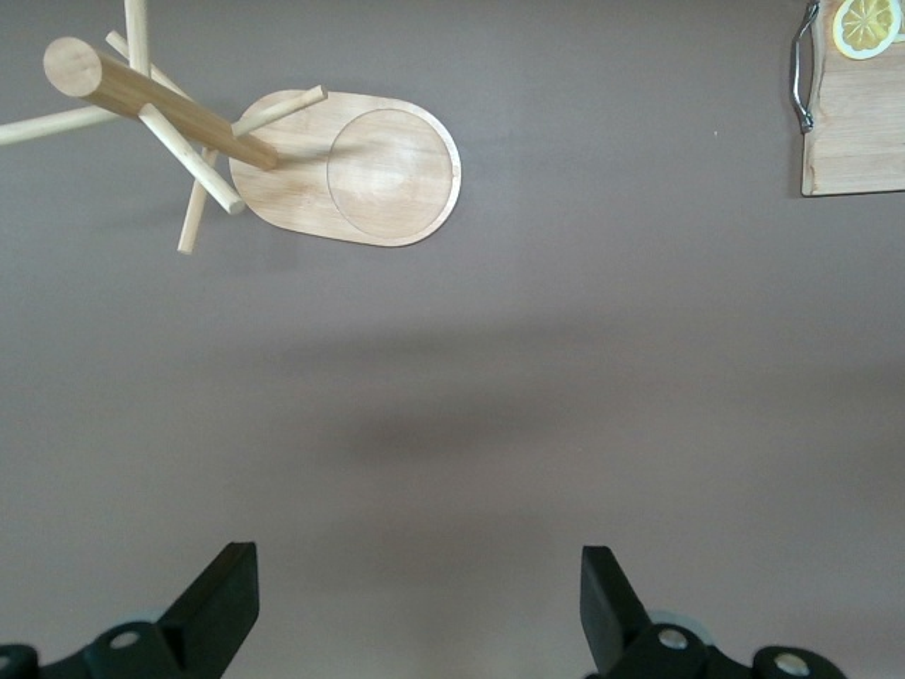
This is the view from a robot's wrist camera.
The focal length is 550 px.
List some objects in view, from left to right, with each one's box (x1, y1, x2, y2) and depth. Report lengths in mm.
1. wooden mug rack: [0, 0, 461, 253]; 518 mm
2. wooden serving tray: [230, 92, 461, 246]; 518 mm
3. wooden serving tray: [802, 0, 905, 195]; 525 mm

